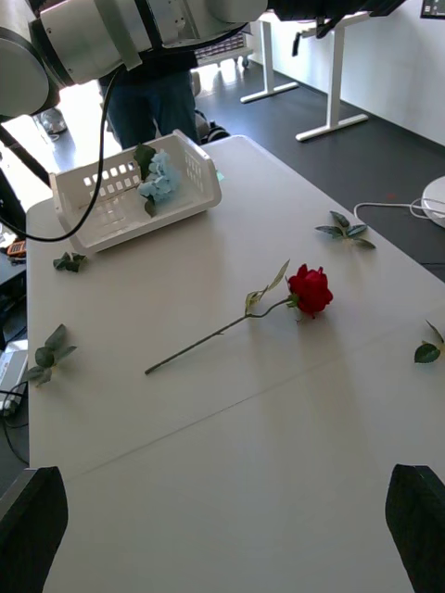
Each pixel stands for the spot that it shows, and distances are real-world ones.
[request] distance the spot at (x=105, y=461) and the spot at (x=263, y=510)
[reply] Estimated: 227 mm.
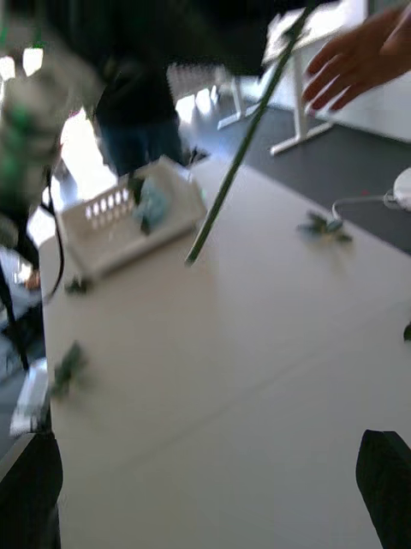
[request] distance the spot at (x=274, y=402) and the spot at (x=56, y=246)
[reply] Estimated: 865 mm.
